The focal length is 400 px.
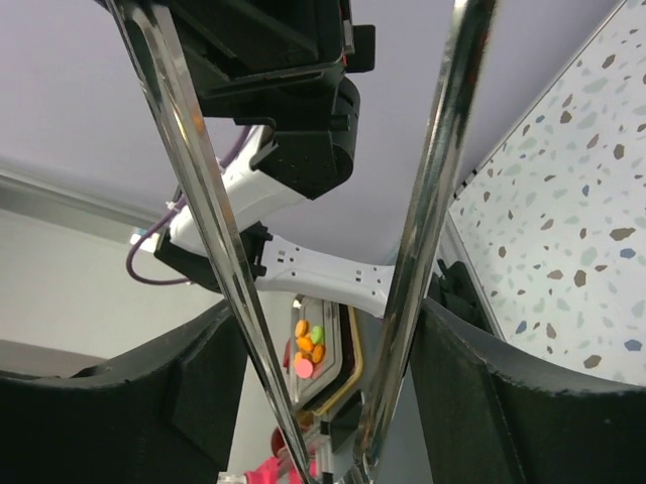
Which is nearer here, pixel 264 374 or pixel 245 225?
pixel 264 374

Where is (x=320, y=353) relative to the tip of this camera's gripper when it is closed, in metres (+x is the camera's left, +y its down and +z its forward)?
(0.023, 0.229, 0.781)

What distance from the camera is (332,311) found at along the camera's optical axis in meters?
0.947

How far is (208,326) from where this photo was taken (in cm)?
10.2

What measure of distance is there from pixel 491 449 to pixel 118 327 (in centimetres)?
264.1

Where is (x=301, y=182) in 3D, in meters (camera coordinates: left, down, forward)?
(0.022, -0.049, 0.295)

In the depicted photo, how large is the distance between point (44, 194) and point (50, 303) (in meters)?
1.901

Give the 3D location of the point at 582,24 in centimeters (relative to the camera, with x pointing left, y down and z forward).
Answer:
(-38.0, -33.7, 59.2)

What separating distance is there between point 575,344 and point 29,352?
8.207 ft

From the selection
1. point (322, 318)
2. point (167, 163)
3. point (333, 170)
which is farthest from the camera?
point (322, 318)

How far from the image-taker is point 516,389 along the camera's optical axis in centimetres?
5.8

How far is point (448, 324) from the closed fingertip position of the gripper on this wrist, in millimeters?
56

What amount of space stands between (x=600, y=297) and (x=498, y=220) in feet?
0.699

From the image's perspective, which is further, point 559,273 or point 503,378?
point 559,273

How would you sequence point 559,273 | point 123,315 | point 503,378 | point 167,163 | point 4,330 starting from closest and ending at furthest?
point 503,378 → point 559,273 → point 167,163 → point 4,330 → point 123,315

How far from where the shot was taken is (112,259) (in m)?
2.583

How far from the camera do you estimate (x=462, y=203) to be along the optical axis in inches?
28.46

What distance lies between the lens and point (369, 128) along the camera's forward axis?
0.696m

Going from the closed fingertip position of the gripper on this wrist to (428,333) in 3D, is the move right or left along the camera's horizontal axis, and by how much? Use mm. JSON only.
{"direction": "right", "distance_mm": 28}

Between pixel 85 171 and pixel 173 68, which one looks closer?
pixel 173 68

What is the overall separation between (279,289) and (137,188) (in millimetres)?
425

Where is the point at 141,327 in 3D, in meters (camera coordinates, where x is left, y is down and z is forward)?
(1.149, 0.481, 2.397)

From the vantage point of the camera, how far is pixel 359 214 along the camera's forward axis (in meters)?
0.835

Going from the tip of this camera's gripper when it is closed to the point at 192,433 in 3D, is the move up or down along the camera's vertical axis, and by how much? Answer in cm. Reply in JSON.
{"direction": "down", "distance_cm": 2.1}

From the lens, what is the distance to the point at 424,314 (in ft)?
0.375

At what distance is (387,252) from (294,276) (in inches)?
18.23

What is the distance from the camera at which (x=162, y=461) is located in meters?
0.070
